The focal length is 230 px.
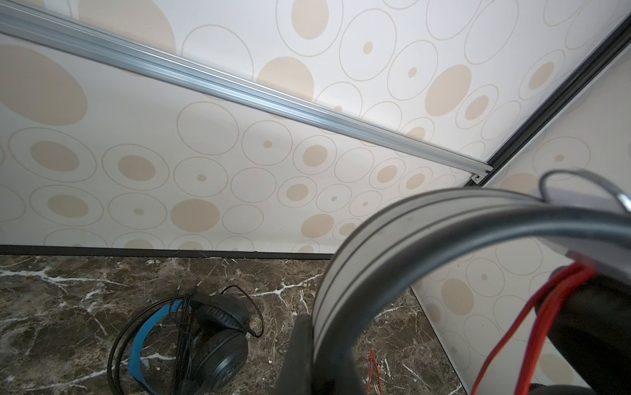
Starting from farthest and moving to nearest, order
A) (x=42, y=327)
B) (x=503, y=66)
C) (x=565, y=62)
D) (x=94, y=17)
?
(x=565, y=62) → (x=503, y=66) → (x=42, y=327) → (x=94, y=17)

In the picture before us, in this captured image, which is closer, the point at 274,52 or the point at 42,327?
the point at 274,52

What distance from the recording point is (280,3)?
33.2 cm

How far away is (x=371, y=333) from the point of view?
645 millimetres

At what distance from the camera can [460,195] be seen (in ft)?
0.23

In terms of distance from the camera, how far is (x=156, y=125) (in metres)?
0.40

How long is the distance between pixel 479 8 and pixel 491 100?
0.715ft

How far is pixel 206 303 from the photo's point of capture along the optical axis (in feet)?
1.49

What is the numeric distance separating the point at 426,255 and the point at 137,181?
0.56m

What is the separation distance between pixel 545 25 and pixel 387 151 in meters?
0.37

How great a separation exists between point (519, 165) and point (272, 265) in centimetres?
74.9

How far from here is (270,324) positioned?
555mm

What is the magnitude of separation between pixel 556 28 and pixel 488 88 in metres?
0.14

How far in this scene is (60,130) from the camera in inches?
14.57

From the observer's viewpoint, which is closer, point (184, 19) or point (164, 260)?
point (184, 19)

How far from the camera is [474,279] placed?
718mm

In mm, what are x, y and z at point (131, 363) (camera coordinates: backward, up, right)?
(-382, -252, -299)

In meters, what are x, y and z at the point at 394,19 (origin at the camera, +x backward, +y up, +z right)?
(-0.383, 0.275, 0.131)

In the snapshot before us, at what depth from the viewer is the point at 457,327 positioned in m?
0.75

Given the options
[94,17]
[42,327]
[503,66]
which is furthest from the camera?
[503,66]

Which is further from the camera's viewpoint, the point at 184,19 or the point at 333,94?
the point at 333,94

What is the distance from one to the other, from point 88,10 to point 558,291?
0.51m

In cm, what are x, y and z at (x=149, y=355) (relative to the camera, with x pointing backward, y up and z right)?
(-43.1, -27.1, -30.5)
